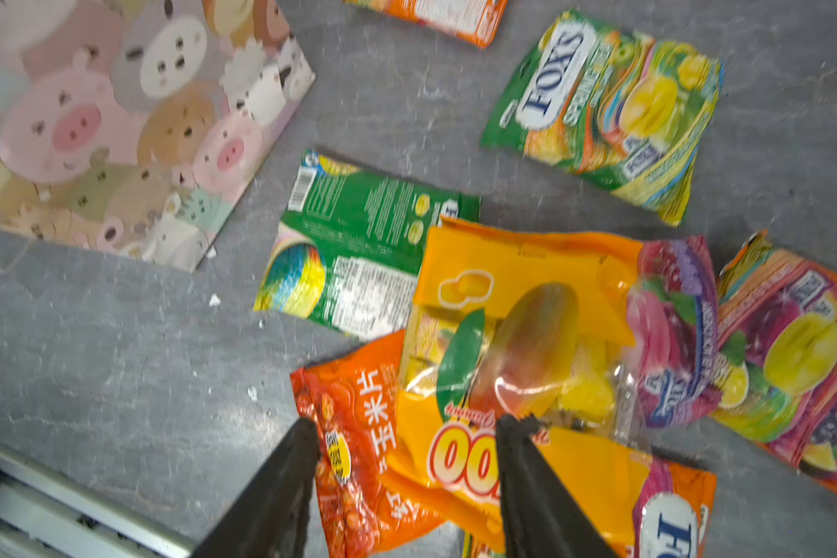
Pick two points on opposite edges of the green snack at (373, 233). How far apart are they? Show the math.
Physical size ≈ 12.5 cm
Edges: (345, 332), (389, 177)
Size in the image = √((389 - 345)² + (332 - 177)²) = 161 px
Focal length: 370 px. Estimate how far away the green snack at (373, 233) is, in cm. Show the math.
Distance = focal length · physical size / size in the image = 370 · 12.5 / 161 = 28.7 cm
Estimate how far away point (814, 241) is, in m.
0.28
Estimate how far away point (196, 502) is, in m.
0.29
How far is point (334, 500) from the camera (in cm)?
24.4
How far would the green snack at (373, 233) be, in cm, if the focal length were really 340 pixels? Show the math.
Distance = focal length · physical size / size in the image = 340 · 12.5 / 161 = 26.4 cm
